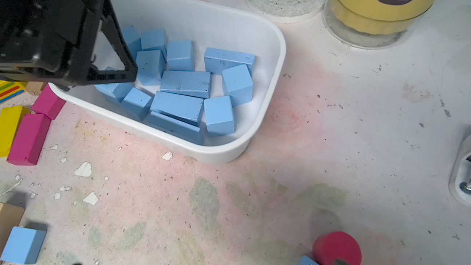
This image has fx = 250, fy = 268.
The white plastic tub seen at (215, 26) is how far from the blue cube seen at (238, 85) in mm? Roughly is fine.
roughly 83 mm
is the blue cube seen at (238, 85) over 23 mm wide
yep
